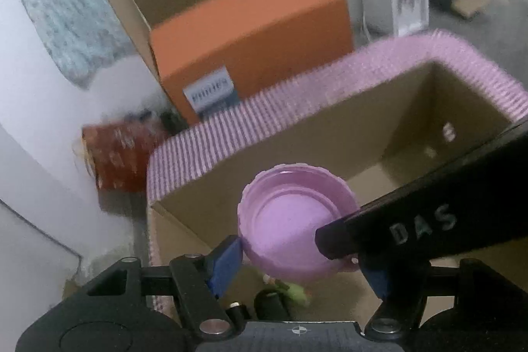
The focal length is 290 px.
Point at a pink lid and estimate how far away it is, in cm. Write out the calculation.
Pixel: (287, 201)
Edges: (298, 163), (298, 282)
Apparent size = 282 - 163 = 119 px
Actual size ≈ 6.6 cm
Distance = focal length · actual size / apparent size = 290 · 6.6 / 119 = 16.1 cm
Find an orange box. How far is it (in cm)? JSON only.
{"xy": [281, 25], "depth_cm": 52.2}
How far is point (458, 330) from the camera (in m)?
0.06
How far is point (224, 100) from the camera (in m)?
0.59
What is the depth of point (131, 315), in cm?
6.0
